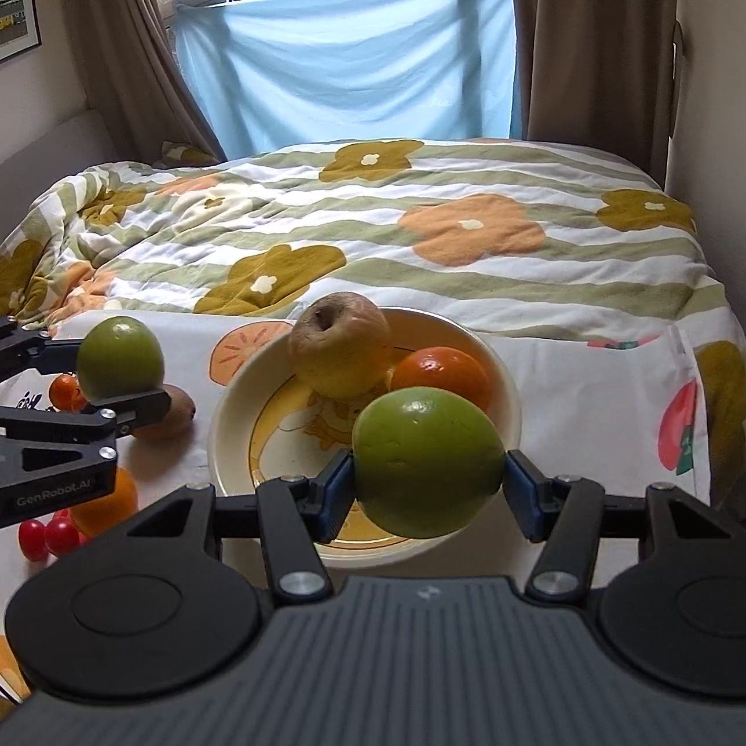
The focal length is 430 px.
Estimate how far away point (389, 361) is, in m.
0.291
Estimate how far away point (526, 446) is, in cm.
27.7
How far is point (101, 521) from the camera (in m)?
0.212
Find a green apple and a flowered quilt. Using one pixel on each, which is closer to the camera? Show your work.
Green apple: pixel (430, 456), depth: about 12.0 cm
Flowered quilt: pixel (516, 239), depth: about 78.6 cm
Depths: 12.0 < 78.6
Closer: green apple
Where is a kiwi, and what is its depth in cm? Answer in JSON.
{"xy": [179, 419], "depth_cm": 28.7}
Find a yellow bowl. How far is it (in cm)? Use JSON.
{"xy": [272, 427], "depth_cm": 29.3}
